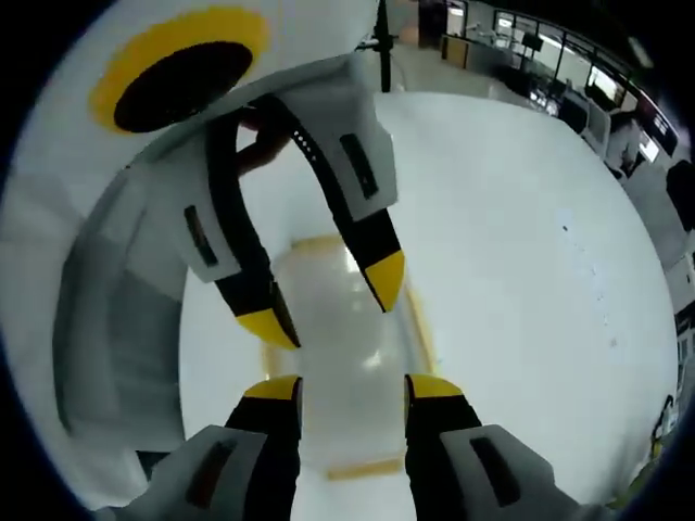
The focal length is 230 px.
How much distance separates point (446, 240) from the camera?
256mm

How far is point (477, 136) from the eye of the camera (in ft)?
1.198

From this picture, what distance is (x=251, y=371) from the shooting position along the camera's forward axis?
0.672 ft

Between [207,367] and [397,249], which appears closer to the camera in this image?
[397,249]

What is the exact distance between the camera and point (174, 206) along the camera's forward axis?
6.7cm

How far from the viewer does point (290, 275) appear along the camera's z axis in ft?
0.827

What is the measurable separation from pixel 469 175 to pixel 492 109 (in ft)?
1.326

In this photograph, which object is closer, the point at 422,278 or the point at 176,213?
the point at 176,213

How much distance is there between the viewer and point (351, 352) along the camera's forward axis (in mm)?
209

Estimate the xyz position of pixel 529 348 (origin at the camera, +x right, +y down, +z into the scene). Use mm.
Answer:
(196, 90, 185)

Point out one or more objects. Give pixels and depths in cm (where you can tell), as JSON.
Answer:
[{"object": "container", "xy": [345, 358], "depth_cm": 20.7}, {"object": "chair", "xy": [109, 326]}]

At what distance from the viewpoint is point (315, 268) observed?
0.253 meters

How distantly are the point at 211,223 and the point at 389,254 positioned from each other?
0.253 feet

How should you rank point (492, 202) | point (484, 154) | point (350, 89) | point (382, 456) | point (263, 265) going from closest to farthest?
point (350, 89)
point (263, 265)
point (382, 456)
point (492, 202)
point (484, 154)

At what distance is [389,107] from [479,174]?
274 mm

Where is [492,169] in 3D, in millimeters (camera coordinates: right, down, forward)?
(241, -167, 313)

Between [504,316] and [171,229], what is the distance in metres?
0.285

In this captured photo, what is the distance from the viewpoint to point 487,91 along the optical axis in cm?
221.6
